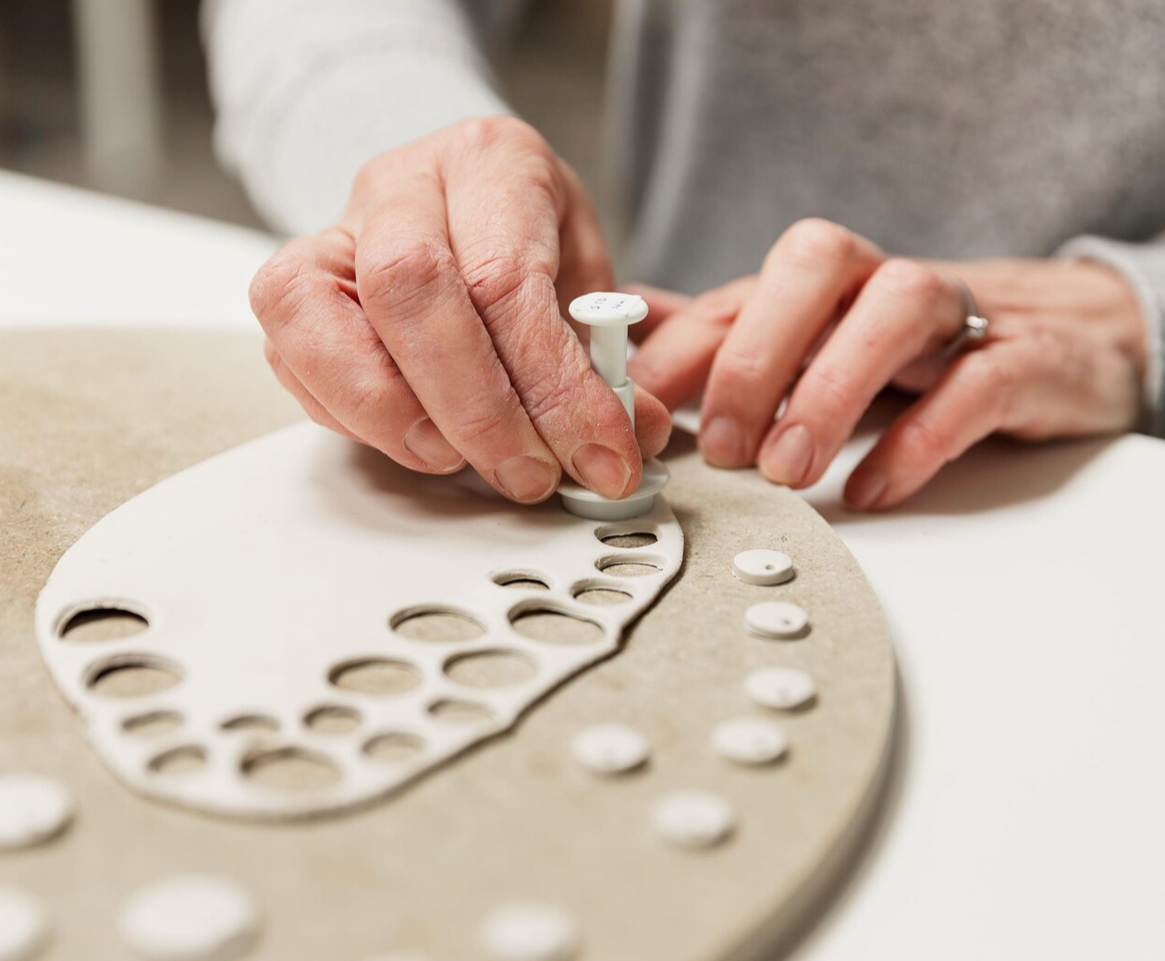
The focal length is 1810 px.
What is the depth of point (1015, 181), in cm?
76.6
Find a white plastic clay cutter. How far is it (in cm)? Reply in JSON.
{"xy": [614, 374], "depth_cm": 50.3}
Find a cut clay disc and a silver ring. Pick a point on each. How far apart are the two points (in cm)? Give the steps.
Cut clay disc: pixel (190, 919), depth ≈ 36.7 cm
Silver ring: pixel (968, 325), depth ≈ 58.0 cm
Difference across the image ≈ 24.6 cm
Depth difference = 58.0 - 36.7 = 21.3 cm
Total distance = √(difference across the image² + depth difference²) = √(24.6² + 21.3²) = 32.5 cm
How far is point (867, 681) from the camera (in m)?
0.441
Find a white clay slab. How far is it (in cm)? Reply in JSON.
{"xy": [330, 620], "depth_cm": 45.3}
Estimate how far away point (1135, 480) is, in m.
0.573
